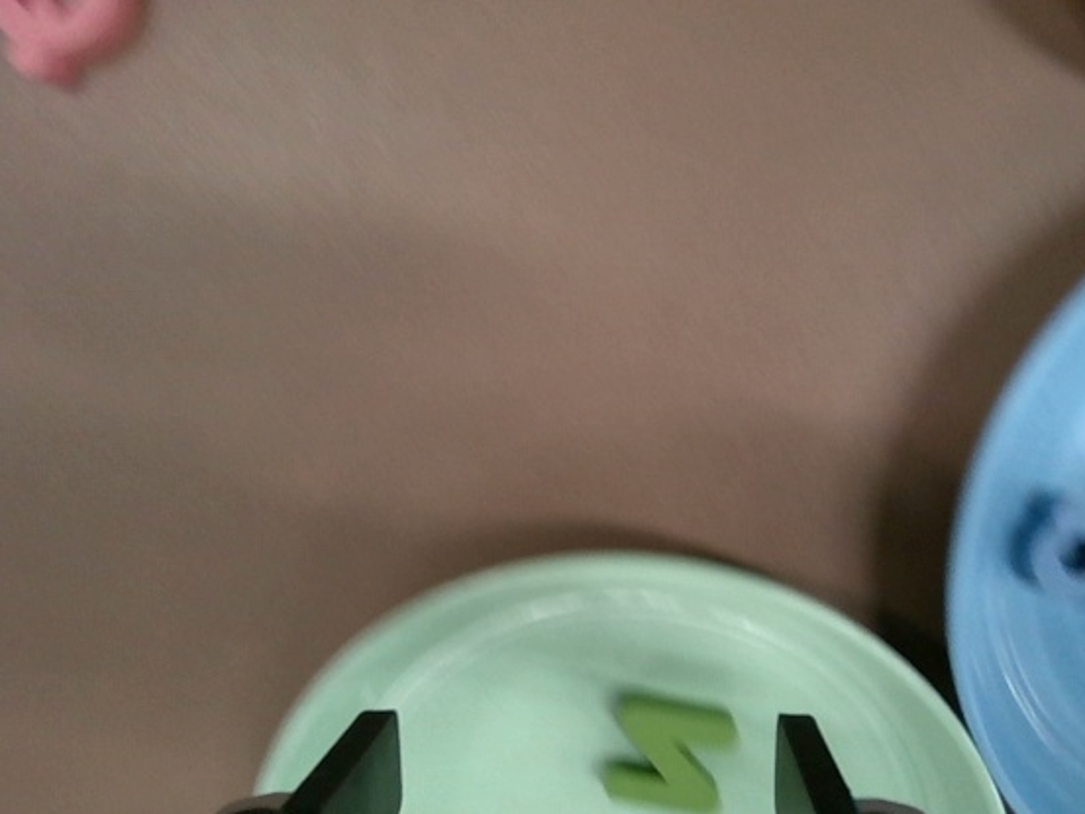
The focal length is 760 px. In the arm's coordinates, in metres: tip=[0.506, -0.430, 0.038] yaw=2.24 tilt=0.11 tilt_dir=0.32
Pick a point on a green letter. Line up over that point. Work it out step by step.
Green letter: pixel (670, 750)
Going straight down, the gripper lands at: (601, 680)
Gap right in the image ≈ 0.018 m
Gap up in the image ≈ -0.017 m
Image right, in the arm's axes = (cos(yaw), sin(yaw)) = (cos(2.24), sin(2.24)) = (-0.620, 0.784)
Image up, in the arm's axes = (-sin(yaw), cos(yaw)) = (-0.784, -0.620)
Move = gap right × image right + gap up × image up = 0.018 × (-0.620, 0.784) + (-0.017) × (-0.784, -0.620) = (0.002, 0.025) m
New position = tip + move = (0.506, -0.430) + (0.002, 0.025) = (0.508, -0.405) m
Distance to move = √(0.002² + 0.025²) = 0.025 m
Lined up before the move (within 0.02 m)? 0.025 ≥ 0.02, so no
